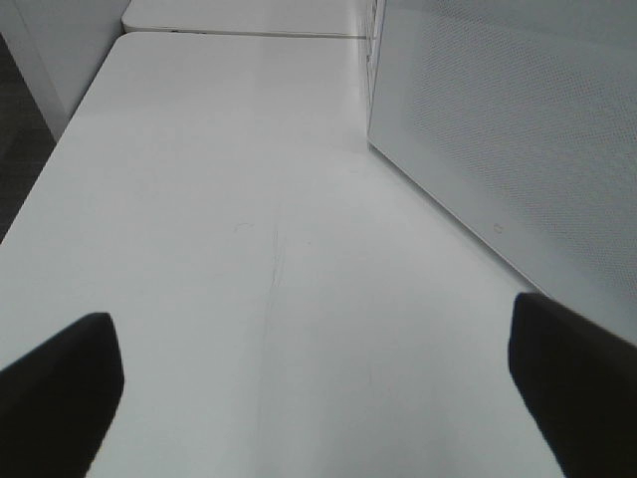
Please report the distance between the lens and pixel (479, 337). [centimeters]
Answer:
40 cm
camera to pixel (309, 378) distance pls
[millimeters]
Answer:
378 mm
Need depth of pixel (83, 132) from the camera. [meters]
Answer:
0.56 m
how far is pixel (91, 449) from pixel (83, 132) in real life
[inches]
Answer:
21 in
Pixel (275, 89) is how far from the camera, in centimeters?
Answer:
62 cm
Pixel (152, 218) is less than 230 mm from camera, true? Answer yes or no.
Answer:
no
